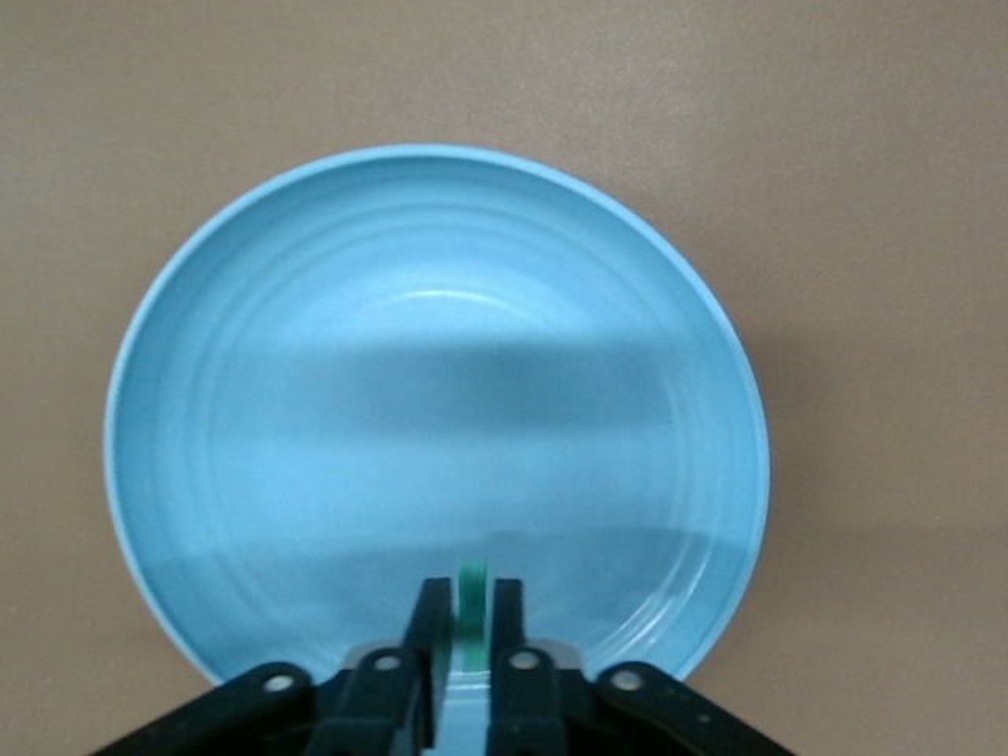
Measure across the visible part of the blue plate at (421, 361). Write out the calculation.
True span ≈ 18.8 cm
Opposite edges: (107, 414), (759, 408)
Span in the image = √((759 - 107)² + (414 - 408)²) = 652 px
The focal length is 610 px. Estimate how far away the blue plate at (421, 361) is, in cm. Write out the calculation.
Distance = focal length · true span / span in the image = 610 · 18.8 / 652 = 17.6 cm
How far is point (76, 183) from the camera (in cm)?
18.9
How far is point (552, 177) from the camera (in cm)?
15.7
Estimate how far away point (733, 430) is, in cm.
17.7
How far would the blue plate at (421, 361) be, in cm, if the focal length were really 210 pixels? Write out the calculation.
Distance = focal length · true span / span in the image = 210 · 18.8 / 652 = 6.1 cm
